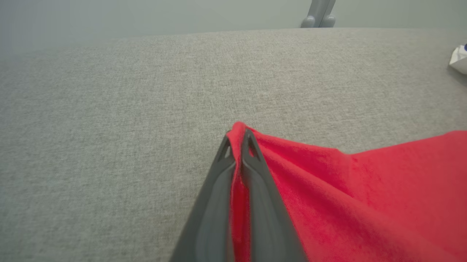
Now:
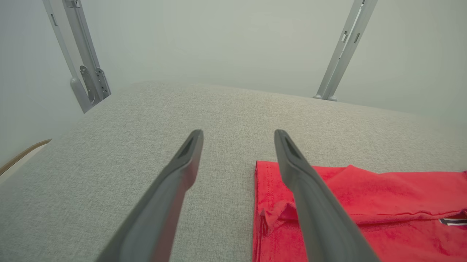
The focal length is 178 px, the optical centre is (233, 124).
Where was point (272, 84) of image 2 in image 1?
[241, 12]
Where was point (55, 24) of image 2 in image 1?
out of view
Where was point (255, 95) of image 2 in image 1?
[212, 48]
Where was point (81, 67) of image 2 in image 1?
out of view
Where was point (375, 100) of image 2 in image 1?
[385, 12]
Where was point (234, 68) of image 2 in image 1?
out of view
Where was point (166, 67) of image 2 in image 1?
[58, 18]
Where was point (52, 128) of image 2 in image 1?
out of view
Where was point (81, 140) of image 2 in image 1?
out of view
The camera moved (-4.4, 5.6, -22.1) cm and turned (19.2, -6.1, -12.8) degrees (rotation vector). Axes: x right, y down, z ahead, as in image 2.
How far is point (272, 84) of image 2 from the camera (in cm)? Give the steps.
Match in image 1: (241, 12)
Lens distortion: small
Without the rotation = (241, 12) rotated by (-19.2, 6.1, 12.8) degrees = (274, 87)
Parallax in y = 87 - 84 = 3 px, too small to triangulate
Depth ≈ 76.3 cm
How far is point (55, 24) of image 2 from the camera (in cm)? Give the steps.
Match in image 1: out of view, so can't triangulate
Depth ≈ 55.1 cm
